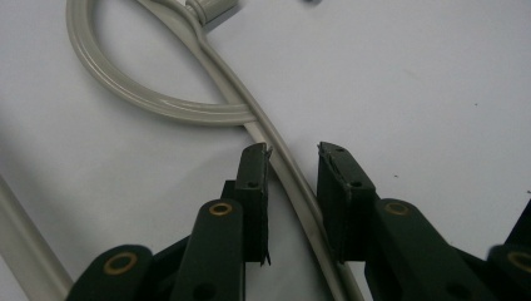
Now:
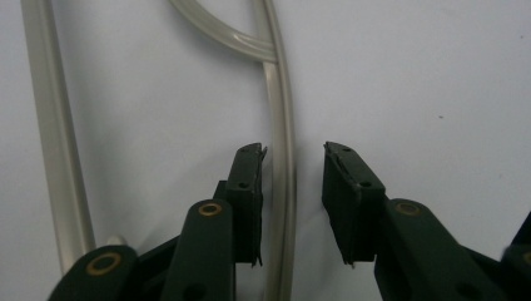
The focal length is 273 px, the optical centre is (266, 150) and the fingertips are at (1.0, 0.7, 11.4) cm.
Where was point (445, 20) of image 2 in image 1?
[407, 81]
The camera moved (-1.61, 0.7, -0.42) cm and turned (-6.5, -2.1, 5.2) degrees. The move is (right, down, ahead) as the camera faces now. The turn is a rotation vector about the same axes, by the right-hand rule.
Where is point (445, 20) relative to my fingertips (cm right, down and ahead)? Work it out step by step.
Same point in image 1: (407, 81)
Lens distortion: small
Corrected for the turn = (407, 81) rotated by (6.5, 2.1, -5.2) degrees = (417, 31)
Parallax in x = 417 − 445 = -28 px
Pixels from centre = 417 − 266 = 151 px
Depth = (focal length × move right − pixels from centre × move ahead) / parallax = (273 × (-1.61) − 151 × (-0.42)) / (-28) = (-439.53 − (-63.42)) / (-28) = -376.11 / (-28) = 13.4 cm
Right of the camera ≈ 8.9 cm
Down from the camera ≈ -6.5 cm
Offset = (right, down, depth) − fingertips = (8.9, -6.5, 13.4) − (1.0, 0.7, 11.4) = (7.9, -7.2, 2.0) cm
If I closed now, would that point be between the fingertips? no
